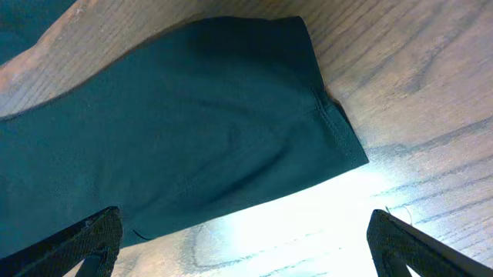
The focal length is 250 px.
What's the along-axis gap between the gripper tips and the dark fabric at <202, 130>?

About 10.0 centimetres.

Before grasping the dark fabric at <202, 130>, should you move the gripper right?

No.

